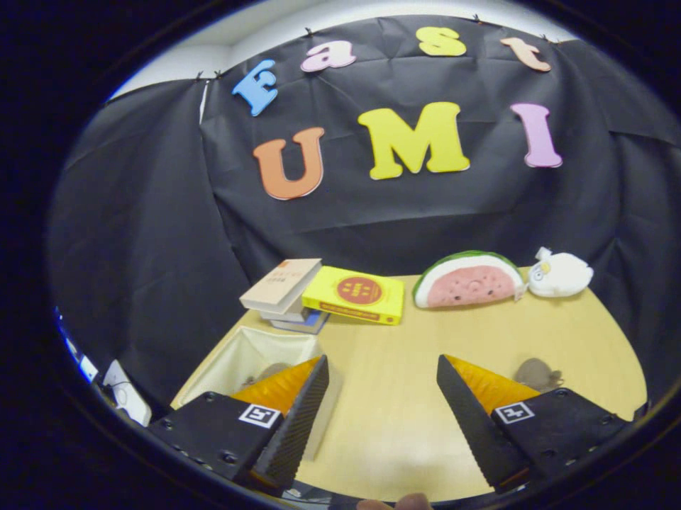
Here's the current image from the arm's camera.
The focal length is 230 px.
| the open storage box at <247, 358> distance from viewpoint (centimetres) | 42.1 |
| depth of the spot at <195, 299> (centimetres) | 87.9 |
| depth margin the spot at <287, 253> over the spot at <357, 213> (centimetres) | 16.3 |
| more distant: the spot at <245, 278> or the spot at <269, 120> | spot at <245, 278> |
